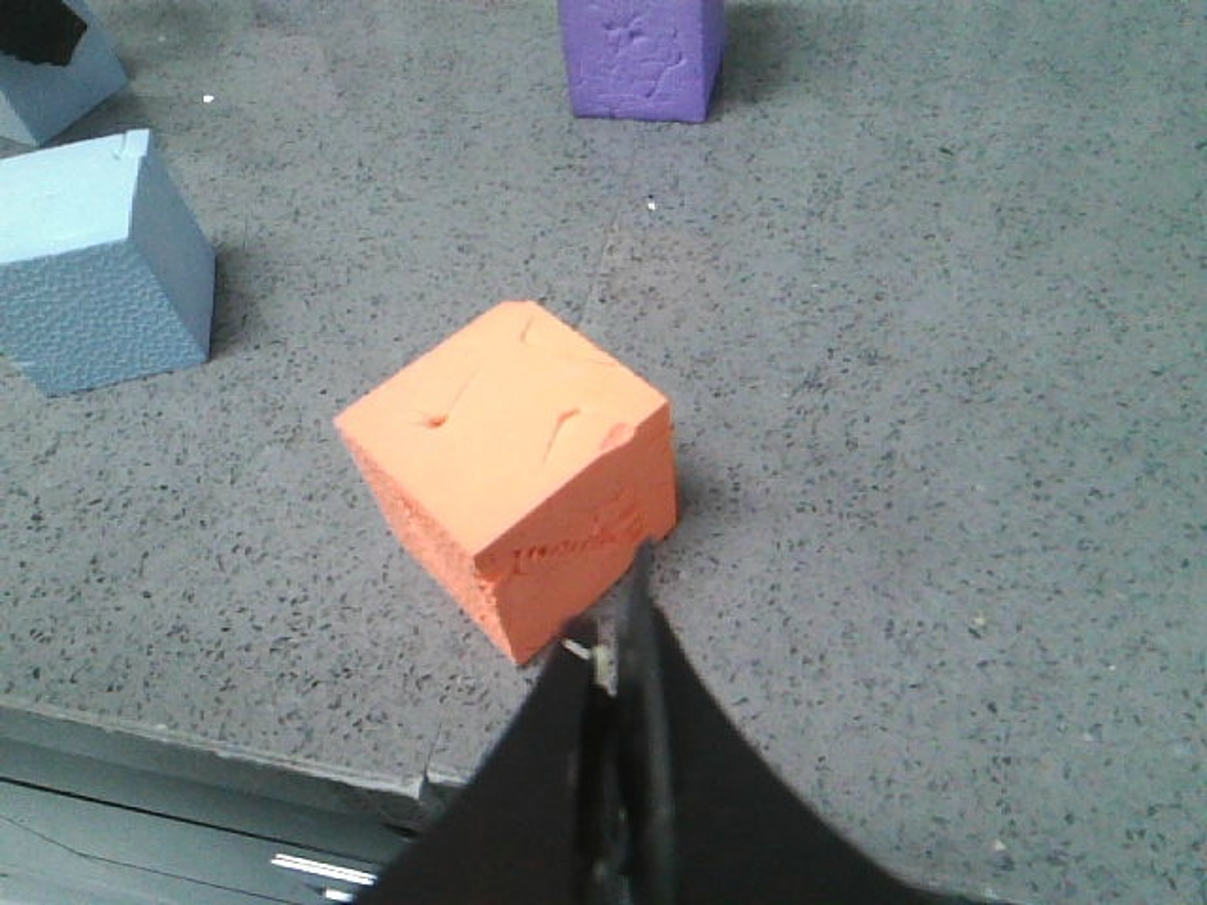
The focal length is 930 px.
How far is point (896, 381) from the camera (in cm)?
30.1
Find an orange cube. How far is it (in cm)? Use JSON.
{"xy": [513, 453], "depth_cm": 22.2}
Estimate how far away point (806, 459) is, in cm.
28.5
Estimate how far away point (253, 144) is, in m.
0.425
